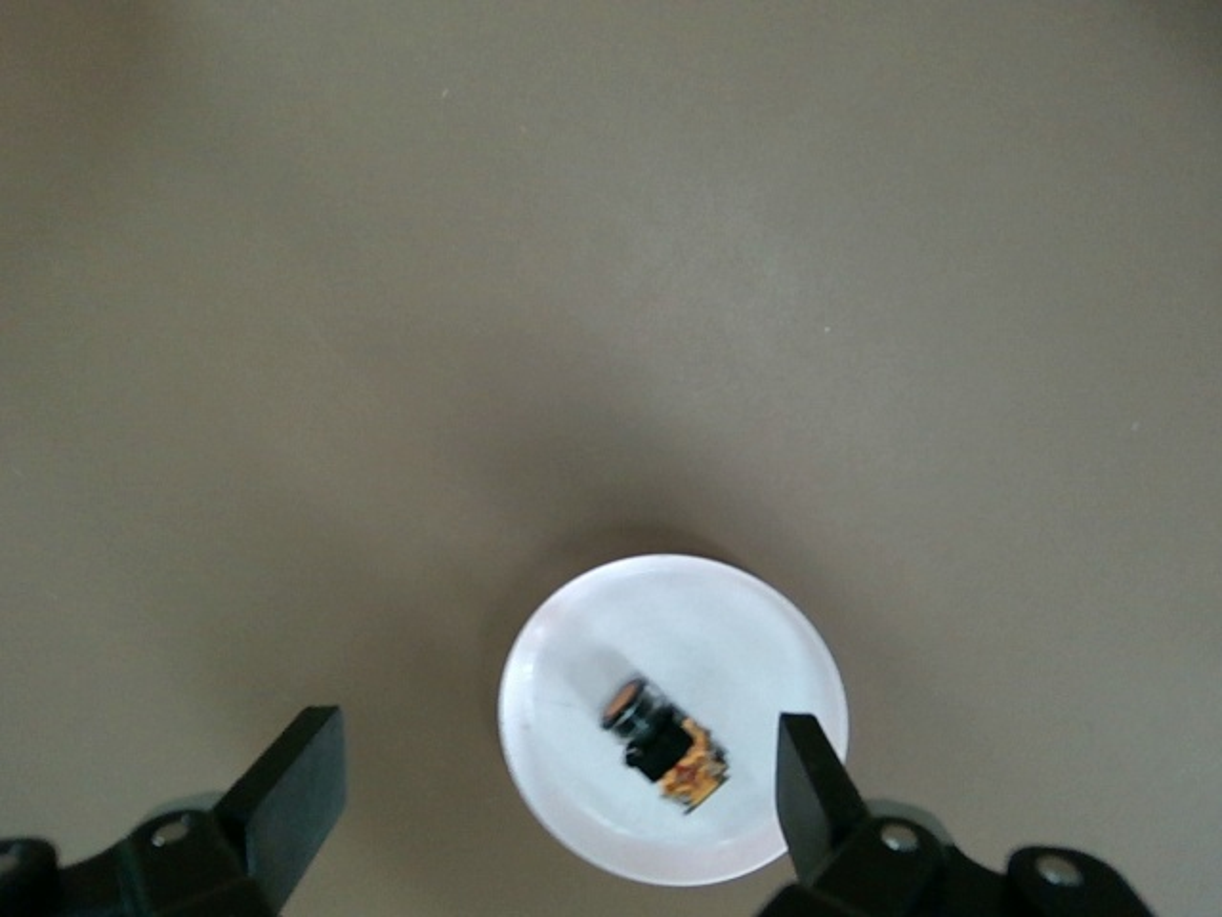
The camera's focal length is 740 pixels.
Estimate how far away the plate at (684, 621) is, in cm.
41.7
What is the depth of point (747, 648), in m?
0.397
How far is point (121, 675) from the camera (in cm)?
45.3
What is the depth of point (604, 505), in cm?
40.6
